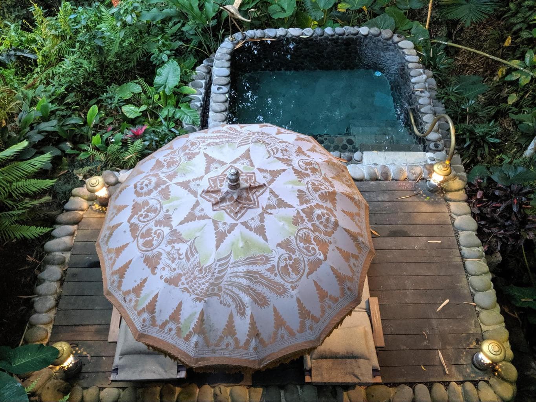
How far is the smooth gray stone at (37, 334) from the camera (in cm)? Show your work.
Endpoints: (24, 334), (48, 334)
Real size ≈ 26.5 cm
Size in pixels = 48 − 24 = 24 px
Focal length ≈ 350 px
Distance = focal length × real size ÷ size in pixels = 350 × 26.5 ÷ 24 = 386.5 cm
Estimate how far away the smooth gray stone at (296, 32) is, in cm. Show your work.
Endpoints: (287, 32), (302, 32)
Real size ≈ 28.8 cm
Size in pixels = 302 − 287 = 15 px
Distance = focal length × real size ÷ size in pixels = 350 × 28.8 ÷ 15 = 672.0 cm
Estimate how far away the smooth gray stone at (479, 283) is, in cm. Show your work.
Endpoints: (468, 283), (492, 283)
Real size ≈ 27.7 cm
Size in pixels = 492 − 468 = 24 px
Distance = focal length × real size ÷ size in pixels = 350 × 27.7 ÷ 24 = 404.0 cm
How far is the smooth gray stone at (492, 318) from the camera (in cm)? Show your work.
Endpoints: (478, 319), (503, 317)
Real size ≈ 28.2 cm
Size in pixels = √((503 − 478)² + (319 − 317)²) = 25 px
Distance = focal length × real size ÷ size in pixels = 350 × 28.2 ÷ 25 = 394.8 cm
